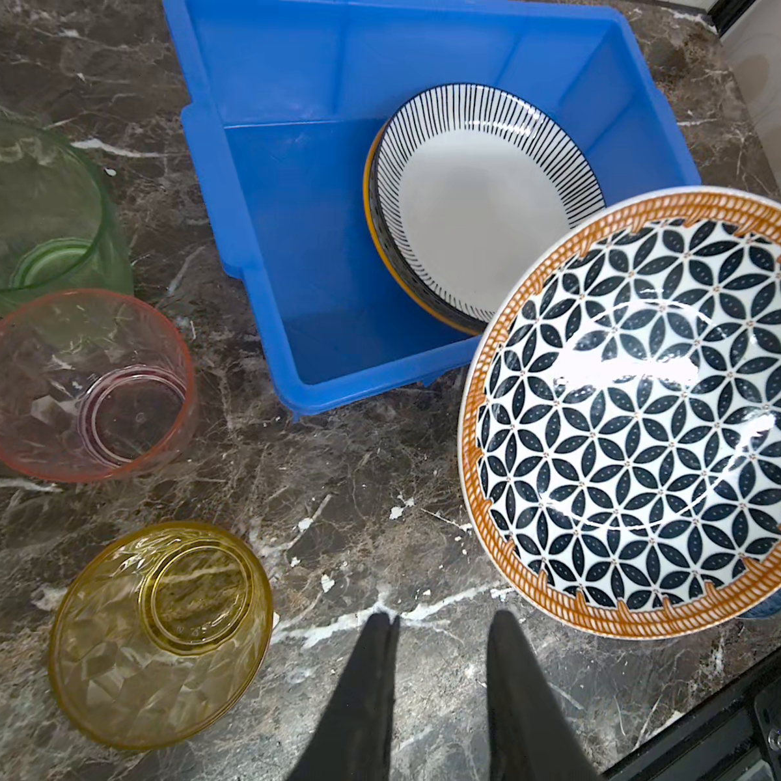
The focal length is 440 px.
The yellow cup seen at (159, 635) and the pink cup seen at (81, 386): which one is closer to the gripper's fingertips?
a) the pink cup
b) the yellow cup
b)
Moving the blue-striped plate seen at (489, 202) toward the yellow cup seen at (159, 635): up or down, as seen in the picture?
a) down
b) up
a)
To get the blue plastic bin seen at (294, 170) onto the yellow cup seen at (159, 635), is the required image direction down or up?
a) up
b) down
b)
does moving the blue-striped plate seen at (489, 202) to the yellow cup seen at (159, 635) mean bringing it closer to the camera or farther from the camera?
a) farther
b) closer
b)
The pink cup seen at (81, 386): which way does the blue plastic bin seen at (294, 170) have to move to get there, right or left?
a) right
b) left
b)
